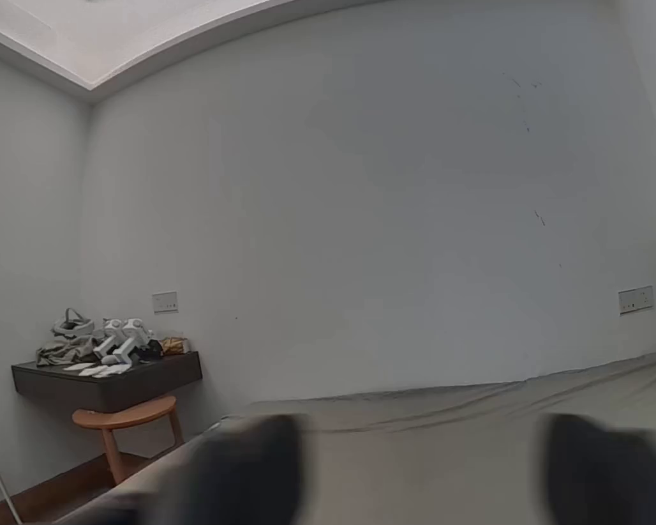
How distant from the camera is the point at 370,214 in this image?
148.0 centimetres

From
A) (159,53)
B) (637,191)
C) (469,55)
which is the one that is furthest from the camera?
(159,53)

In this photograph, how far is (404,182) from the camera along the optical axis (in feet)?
4.728

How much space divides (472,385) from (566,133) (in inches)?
45.21

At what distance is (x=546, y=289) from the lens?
1244mm

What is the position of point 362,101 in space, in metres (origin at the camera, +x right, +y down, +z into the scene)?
(0.128, -0.713, 1.514)

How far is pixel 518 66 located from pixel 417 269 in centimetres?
102.8

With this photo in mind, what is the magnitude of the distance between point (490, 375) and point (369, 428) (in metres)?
0.557

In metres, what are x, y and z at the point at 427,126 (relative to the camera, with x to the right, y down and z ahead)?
(0.401, -0.581, 1.420)

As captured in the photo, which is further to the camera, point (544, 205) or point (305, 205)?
point (305, 205)

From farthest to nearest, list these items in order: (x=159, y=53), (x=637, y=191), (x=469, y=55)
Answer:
(x=159, y=53), (x=469, y=55), (x=637, y=191)

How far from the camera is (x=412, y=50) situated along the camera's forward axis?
1456 millimetres

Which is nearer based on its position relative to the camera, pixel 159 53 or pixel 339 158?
pixel 339 158

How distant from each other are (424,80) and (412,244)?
0.737 m

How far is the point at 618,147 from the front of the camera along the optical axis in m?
1.152

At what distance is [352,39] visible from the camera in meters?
1.551

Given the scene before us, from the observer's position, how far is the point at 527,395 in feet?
3.538

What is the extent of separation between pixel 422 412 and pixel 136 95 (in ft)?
7.636

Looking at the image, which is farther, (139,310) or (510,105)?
(139,310)

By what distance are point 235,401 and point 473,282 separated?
1.223 metres

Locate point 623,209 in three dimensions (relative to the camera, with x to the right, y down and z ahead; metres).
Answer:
(1.208, -0.227, 1.142)

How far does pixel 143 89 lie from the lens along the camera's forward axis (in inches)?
76.84

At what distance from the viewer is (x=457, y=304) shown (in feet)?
4.447
